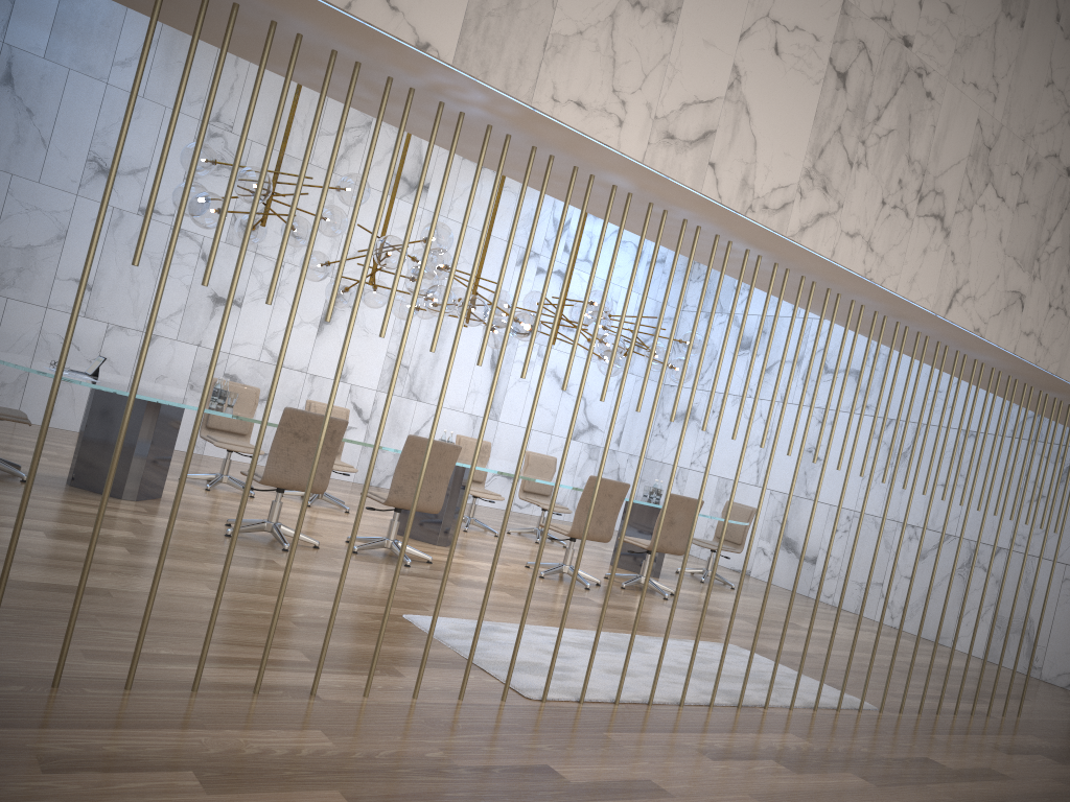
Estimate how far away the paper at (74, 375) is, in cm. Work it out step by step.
Endpoints: (62, 373), (90, 377)
Real size ≈ 19.7 cm
Apparent size = √((90 − 62)² + (377 − 373)²) = 28 px
Focal length ≈ 930 px
Distance from the camera = focal length × real size / apparent size = 930 × 19.7 / 28 = 654.3 cm
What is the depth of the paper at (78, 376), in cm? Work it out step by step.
Endpoints: (62, 373), (98, 383)
Real size ≈ 26.1 cm
Apparent size = √((98 − 62)² + (383 − 373)²) = 37 px
Distance from the camera = focal length × real size / apparent size = 930 × 26.1 / 37 = 656.0 cm
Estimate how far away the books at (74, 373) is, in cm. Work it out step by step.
Endpoints: (62, 374), (89, 376)
Real size ≈ 19.5 cm
Apparent size = √((89 − 62)² + (376 − 374)²) = 27 px
Distance from the camera = focal length × real size / apparent size = 930 × 19.5 / 27 = 671.7 cm
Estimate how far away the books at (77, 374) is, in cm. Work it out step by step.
Endpoints: (63, 371), (95, 377)
Real size ≈ 23.4 cm
Apparent size = √((95 − 63)² + (377 − 371)²) = 33 px
Distance from the camera = focal length × real size / apparent size = 930 × 23.4 / 33 = 659.5 cm
